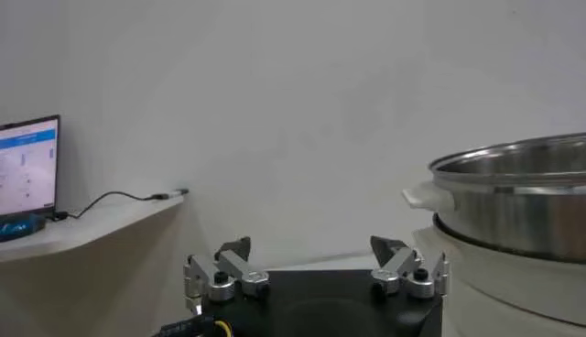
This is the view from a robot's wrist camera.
Ranking the spot at pixel <548, 276> and the spot at pixel <77, 209> by distance from the camera, which comes out farther?
spot at pixel <77, 209>

